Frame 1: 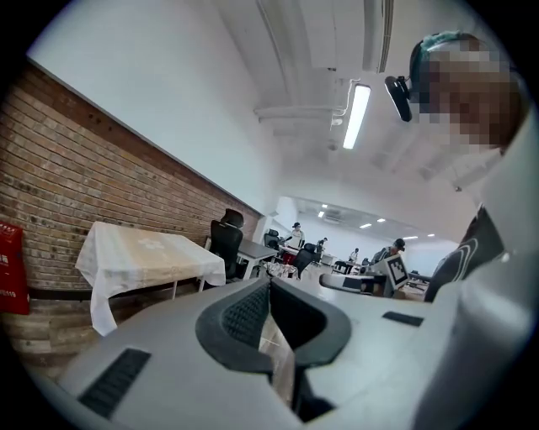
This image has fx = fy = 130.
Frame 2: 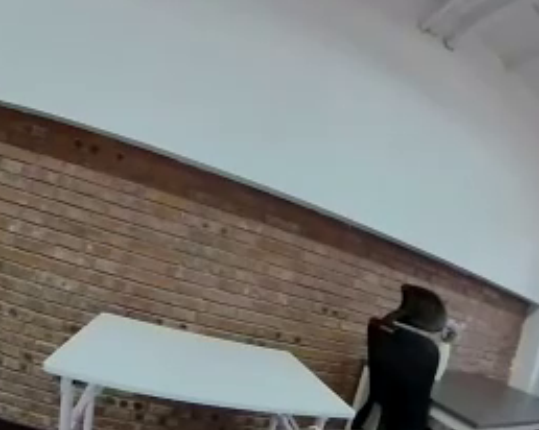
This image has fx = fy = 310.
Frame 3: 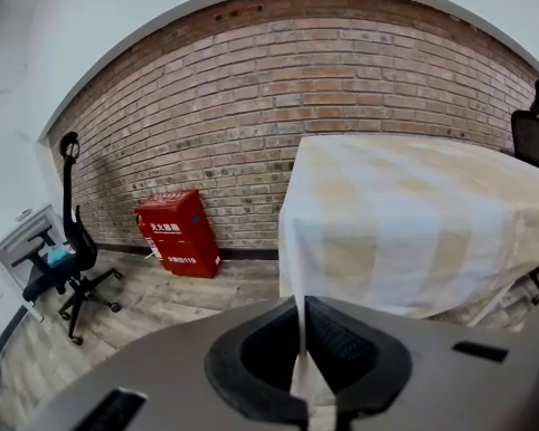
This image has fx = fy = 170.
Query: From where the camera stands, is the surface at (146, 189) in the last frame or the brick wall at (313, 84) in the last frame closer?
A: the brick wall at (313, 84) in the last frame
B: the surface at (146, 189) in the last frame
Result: A
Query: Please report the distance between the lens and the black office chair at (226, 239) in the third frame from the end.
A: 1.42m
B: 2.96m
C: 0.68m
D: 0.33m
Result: A
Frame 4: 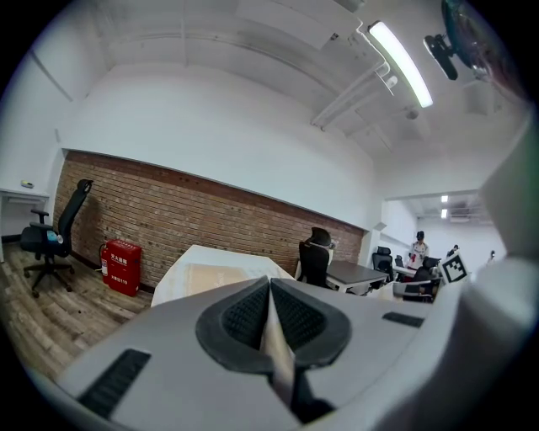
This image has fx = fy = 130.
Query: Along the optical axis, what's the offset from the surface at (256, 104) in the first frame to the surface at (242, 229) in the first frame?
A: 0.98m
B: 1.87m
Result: A
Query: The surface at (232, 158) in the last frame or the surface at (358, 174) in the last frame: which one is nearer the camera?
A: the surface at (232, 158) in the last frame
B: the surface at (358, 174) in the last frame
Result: A
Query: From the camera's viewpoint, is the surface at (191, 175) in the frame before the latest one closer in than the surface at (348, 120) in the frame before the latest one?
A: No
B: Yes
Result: A
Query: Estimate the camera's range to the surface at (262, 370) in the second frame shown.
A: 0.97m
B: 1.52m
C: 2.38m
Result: A
